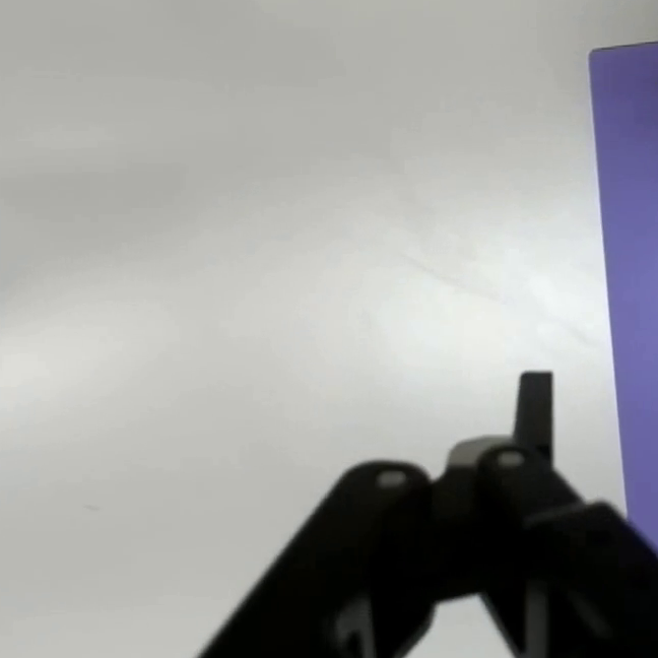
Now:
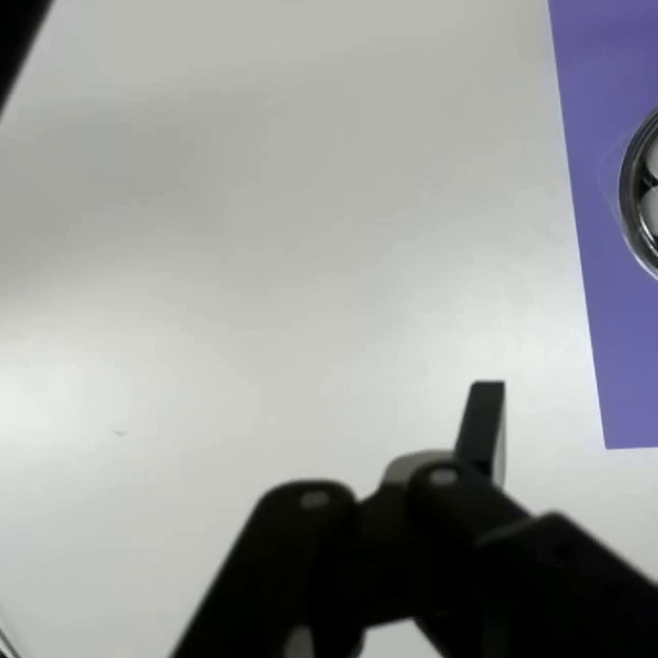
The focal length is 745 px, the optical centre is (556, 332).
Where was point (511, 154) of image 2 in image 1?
[541, 250]
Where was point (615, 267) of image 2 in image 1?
[651, 372]
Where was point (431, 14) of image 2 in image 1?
[454, 93]
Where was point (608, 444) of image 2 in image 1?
hidden
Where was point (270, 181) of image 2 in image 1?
[265, 260]
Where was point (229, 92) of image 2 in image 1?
[216, 161]
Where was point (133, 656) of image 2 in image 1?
out of view
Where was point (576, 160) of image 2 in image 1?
[613, 261]
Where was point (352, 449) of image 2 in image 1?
hidden
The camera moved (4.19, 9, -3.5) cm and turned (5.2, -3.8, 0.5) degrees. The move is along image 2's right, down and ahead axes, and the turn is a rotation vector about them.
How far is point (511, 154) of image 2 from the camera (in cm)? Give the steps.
Match in image 1: (541, 250)
Lens distortion: small
With the camera's turn undone = (541, 250) rotated by (-5.2, 3.8, -0.5) degrees = (590, 318)
Shift in y = 318 − 154 = 164 px
Pixels from centre = 318 − 332 = -14 px
Depth = (focal length × move down − pixels from centre × move ahead) ÷ shift = (745 × 9 − (-14) × (-3.5)) ÷ 164 = (6705 − 49) ÷ 164 = 6656 ÷ 164 = 40.6 cm
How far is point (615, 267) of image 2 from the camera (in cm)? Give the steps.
Match in image 1: (651, 372)
Lens distortion: small
With the camera's turn undone = (651, 372) rotated by (-5.2, 3.8, -0.5) degrees = (704, 440)
Shift in y = 440 − 267 = 173 px
Pixels from centre = 440 − 332 = 108 px
Depth = (focal length × move down − pixels from centre × move ahead) ÷ shift = (745 × 9 − 108 × (-3.5)) ÷ 173 = (6705 − (-378)) ÷ 173 = 7083 ÷ 173 = 40.9 cm
